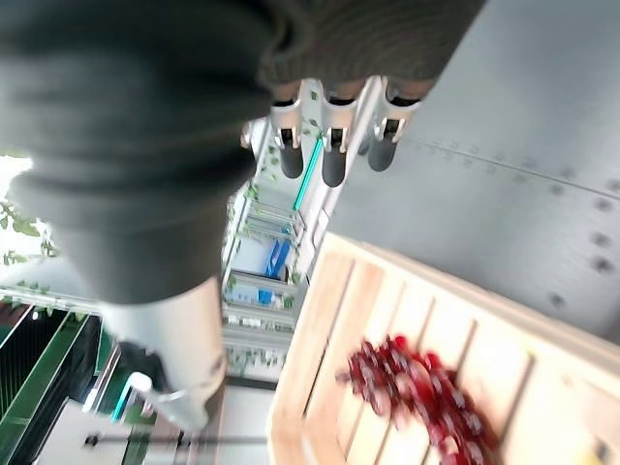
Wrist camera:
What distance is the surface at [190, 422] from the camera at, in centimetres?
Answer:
9.3
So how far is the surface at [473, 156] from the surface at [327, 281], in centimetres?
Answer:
26.8
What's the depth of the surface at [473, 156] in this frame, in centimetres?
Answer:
40.8
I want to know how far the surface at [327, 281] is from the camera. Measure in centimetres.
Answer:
49.1
